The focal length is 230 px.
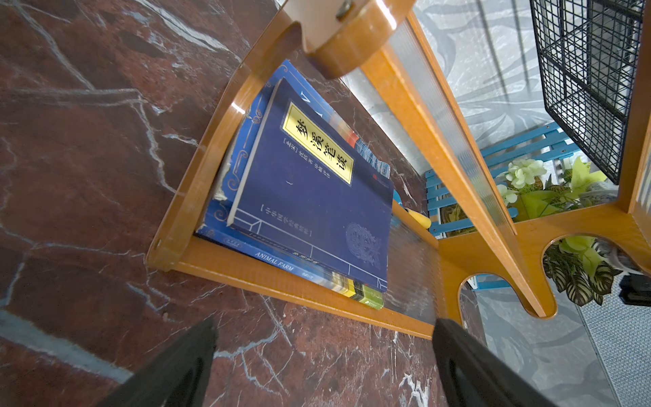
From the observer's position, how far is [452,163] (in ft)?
0.334

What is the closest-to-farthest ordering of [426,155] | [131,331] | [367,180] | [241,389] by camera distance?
[426,155] < [131,331] < [241,389] < [367,180]

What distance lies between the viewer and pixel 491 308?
71.6 cm

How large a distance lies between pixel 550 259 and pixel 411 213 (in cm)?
34.8

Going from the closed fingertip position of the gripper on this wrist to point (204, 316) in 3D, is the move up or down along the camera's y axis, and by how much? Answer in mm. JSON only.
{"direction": "down", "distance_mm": 21}

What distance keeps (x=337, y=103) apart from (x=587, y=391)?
0.853 meters

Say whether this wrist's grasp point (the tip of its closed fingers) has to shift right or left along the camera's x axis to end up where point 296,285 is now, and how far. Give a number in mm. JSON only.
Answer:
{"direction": "left", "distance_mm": 23}

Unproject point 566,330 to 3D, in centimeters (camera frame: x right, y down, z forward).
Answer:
(64.0, 31.7, 60.0)

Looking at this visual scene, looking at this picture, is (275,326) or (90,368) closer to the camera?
(90,368)

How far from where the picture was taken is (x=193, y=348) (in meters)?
0.081

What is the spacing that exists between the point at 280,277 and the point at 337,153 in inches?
4.94

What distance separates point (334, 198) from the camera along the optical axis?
21.6 centimetres

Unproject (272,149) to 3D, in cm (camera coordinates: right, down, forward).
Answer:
(-3.9, -3.8, 17.4)

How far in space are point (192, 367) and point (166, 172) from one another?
12.9 cm

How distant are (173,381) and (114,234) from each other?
0.338 feet

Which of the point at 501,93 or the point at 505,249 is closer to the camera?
the point at 505,249

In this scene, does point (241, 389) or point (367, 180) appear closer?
point (241, 389)

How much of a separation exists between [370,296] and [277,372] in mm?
112

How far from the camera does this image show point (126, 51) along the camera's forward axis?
0.166 meters

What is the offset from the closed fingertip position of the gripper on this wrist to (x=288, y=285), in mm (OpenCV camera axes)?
(-28, 11, 85)

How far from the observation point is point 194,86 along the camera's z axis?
0.653 ft

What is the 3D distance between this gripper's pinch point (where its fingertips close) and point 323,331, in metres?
0.147

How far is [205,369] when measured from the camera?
0.088 metres

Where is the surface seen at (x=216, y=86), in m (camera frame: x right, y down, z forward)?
(-0.102, -0.102, 0.215)

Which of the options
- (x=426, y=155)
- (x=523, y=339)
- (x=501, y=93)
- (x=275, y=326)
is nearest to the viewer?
(x=426, y=155)

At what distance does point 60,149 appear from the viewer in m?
0.126

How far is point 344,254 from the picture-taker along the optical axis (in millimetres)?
209
